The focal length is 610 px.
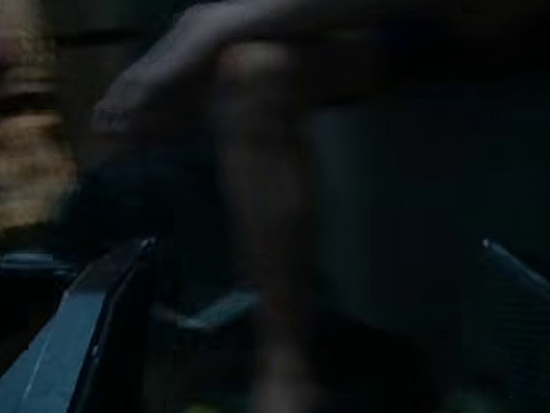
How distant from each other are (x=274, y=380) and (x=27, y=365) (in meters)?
0.713

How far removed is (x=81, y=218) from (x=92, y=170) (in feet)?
0.231

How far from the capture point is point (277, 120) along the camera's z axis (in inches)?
26.54

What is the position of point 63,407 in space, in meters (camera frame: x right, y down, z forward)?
(-0.024, 0.023, 0.071)

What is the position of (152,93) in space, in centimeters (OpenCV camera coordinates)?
(-13.9, -12.8, 67.9)

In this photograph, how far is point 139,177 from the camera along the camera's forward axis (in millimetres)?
841

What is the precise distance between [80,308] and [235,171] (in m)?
0.625

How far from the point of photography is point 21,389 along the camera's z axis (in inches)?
2.74

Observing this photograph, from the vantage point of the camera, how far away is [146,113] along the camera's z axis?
68.7 cm

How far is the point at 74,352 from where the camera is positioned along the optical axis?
77 mm

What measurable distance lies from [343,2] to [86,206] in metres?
0.445

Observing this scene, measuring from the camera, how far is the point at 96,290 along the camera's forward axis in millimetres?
87

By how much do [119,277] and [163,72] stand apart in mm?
620

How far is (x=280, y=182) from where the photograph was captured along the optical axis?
0.692m

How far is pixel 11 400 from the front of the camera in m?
0.068

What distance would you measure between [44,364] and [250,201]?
0.630 meters

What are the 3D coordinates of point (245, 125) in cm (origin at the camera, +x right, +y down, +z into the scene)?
(-3.4, -9.2, 67.9)

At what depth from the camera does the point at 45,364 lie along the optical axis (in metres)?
0.074
